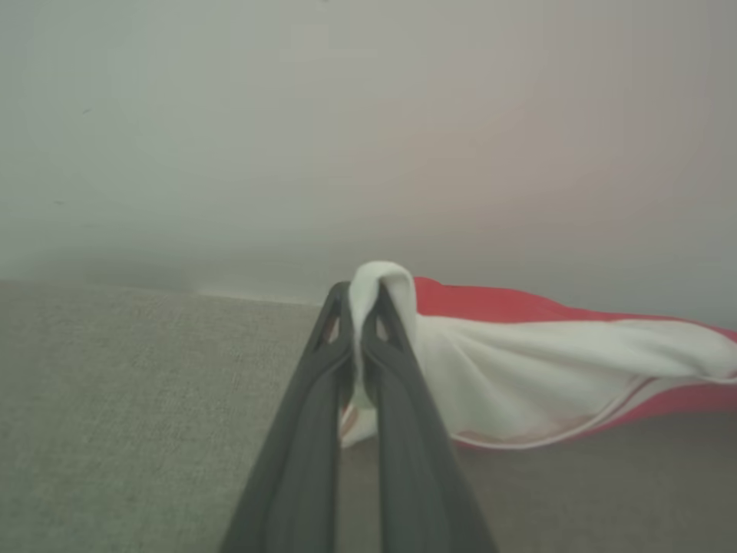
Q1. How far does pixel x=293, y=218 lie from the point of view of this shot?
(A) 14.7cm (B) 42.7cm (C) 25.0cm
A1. B

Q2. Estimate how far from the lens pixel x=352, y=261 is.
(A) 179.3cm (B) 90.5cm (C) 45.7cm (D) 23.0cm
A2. C

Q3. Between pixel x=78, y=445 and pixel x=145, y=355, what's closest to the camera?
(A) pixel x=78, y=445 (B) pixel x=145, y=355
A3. A

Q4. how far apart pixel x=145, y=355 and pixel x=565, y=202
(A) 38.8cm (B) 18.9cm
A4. A

